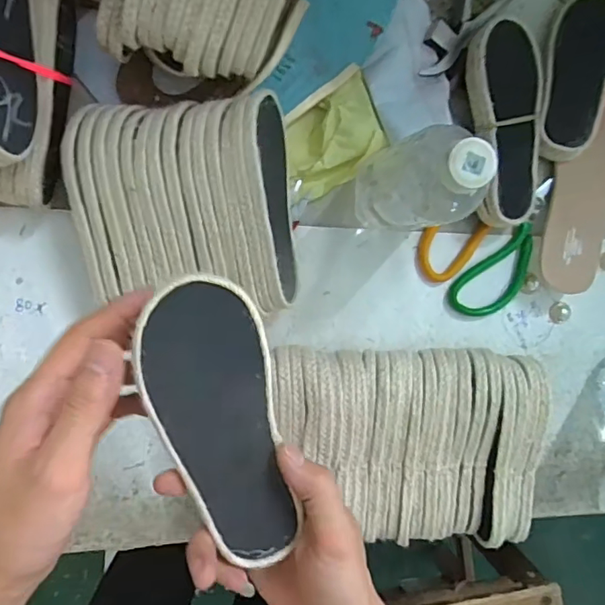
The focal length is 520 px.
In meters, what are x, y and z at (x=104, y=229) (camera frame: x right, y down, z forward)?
(-0.153, -0.056, 0.404)

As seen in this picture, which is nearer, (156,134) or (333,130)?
(156,134)

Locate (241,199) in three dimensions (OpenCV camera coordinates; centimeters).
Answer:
(-4.6, -7.7, 39.3)

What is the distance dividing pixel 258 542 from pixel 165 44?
32.6 cm

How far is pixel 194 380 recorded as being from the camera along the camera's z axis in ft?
0.938

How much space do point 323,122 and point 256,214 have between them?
116mm

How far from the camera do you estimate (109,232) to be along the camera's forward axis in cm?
40.4

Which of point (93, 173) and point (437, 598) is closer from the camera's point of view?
point (93, 173)

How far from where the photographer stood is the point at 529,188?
1.528ft

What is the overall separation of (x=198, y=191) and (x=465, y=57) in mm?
257

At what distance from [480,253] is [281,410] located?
238 mm

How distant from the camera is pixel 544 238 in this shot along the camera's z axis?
18.99 inches

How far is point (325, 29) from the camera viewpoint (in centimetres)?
42.9

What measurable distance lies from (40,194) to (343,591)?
34.8 cm

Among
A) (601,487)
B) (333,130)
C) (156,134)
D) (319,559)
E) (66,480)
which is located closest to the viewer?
(66,480)

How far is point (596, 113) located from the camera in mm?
471

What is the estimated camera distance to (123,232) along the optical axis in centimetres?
40.4

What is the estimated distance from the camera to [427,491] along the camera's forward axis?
0.447m

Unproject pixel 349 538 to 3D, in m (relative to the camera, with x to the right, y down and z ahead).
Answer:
(0.026, 0.130, 0.288)

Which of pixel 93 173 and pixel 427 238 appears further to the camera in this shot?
pixel 427 238

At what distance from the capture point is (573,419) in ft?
1.689

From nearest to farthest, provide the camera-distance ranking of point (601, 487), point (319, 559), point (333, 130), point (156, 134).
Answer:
point (319, 559)
point (156, 134)
point (333, 130)
point (601, 487)

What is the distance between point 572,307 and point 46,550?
1.554 feet
